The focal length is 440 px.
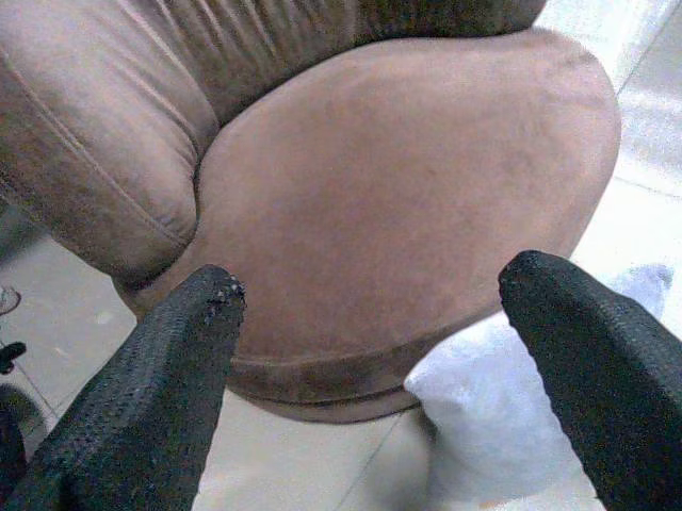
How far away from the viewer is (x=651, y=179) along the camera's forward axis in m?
1.040

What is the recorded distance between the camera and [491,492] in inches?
24.13

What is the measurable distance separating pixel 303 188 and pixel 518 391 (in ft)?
1.126

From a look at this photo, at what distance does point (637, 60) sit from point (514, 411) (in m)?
1.350

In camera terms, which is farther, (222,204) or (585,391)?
(222,204)

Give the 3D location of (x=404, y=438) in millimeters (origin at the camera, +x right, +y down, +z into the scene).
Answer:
(102, 316, 776)

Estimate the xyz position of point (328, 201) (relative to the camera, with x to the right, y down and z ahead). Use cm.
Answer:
(-2.2, -7.0, 54.6)

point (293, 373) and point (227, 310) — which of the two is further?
point (293, 373)

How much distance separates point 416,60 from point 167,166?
44.2 centimetres

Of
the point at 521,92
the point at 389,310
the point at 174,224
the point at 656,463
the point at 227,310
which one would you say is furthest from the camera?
the point at 521,92

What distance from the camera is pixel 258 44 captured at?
0.721 metres

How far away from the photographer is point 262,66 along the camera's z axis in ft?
2.442

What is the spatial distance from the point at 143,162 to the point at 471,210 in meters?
0.382

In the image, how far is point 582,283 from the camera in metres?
0.082

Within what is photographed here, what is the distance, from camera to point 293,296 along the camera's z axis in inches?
19.57

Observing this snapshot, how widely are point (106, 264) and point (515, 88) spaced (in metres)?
0.590

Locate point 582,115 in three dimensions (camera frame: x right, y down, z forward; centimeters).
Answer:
(32.3, -19.7, 60.3)

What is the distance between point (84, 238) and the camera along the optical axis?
46.9 cm

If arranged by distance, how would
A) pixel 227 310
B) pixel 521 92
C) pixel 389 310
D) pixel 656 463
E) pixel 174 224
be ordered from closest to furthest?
pixel 656 463
pixel 227 310
pixel 389 310
pixel 174 224
pixel 521 92

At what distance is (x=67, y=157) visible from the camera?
1.406 feet

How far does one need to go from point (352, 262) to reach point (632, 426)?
0.433 meters

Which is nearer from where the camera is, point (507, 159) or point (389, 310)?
point (389, 310)

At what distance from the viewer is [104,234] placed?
0.475 meters
